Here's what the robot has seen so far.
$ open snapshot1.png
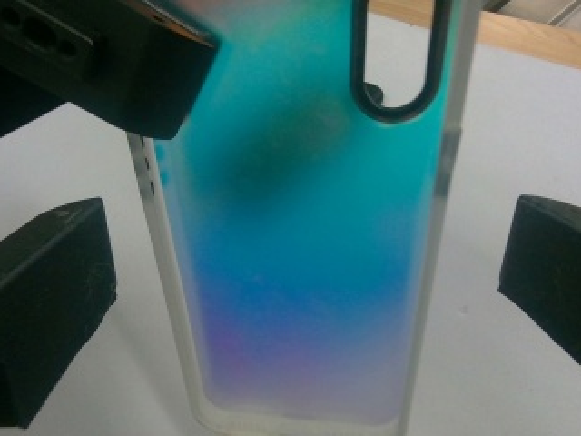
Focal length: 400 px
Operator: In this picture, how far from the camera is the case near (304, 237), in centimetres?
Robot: 8.8
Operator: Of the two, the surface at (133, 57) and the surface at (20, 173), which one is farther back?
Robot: surface at (20, 173)
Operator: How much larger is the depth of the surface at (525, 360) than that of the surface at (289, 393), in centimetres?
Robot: 5.1
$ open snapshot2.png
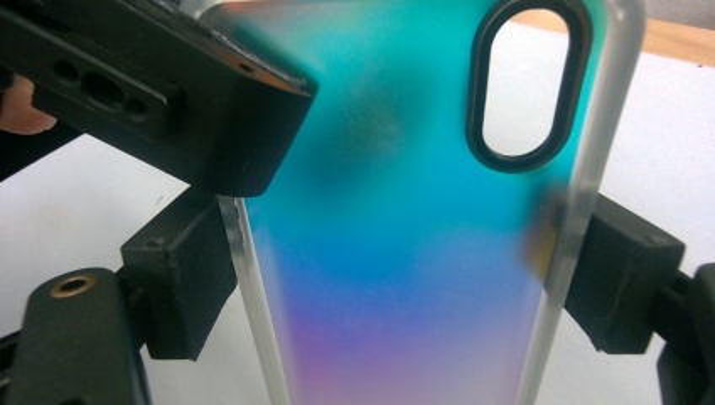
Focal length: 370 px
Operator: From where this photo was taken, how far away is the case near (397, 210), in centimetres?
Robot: 7.0
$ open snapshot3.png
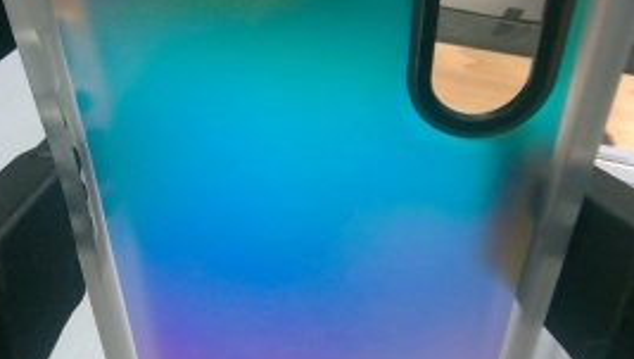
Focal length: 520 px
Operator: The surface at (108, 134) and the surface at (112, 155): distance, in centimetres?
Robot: 0.3
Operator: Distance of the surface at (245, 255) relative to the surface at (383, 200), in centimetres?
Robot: 2.2
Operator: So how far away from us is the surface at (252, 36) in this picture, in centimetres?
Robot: 6.3
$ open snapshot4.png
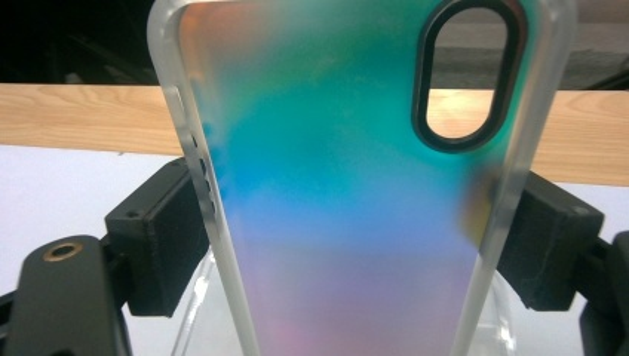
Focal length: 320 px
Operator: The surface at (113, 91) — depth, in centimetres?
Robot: 34.8
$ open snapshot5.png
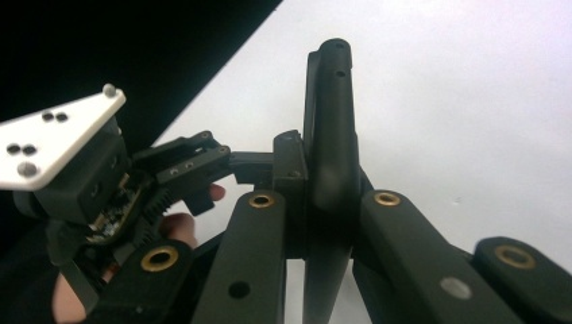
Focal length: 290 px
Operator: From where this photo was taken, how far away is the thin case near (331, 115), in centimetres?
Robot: 9.3
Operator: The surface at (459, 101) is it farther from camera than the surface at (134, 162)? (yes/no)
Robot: Yes
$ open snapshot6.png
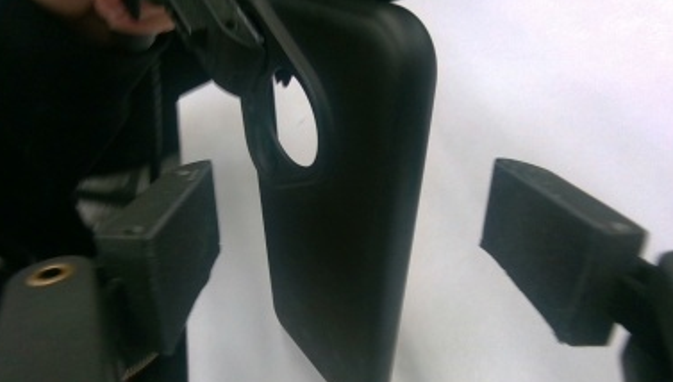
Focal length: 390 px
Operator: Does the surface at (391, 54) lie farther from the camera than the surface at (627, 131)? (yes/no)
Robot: No
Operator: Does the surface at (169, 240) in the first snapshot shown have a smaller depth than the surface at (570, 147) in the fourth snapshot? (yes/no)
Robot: Yes
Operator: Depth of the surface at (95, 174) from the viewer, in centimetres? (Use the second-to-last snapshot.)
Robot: 13.8
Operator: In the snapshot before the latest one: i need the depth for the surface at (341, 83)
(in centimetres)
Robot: 10.3
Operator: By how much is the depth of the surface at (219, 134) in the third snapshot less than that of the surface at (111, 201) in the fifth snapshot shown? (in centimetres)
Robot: 9.3
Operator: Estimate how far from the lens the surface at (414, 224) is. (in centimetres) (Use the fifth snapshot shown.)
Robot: 6.6
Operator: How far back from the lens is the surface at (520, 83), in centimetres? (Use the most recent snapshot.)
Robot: 33.4
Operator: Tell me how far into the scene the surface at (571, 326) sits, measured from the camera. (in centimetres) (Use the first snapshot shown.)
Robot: 9.1
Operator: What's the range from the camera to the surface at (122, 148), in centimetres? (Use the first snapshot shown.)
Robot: 34.0
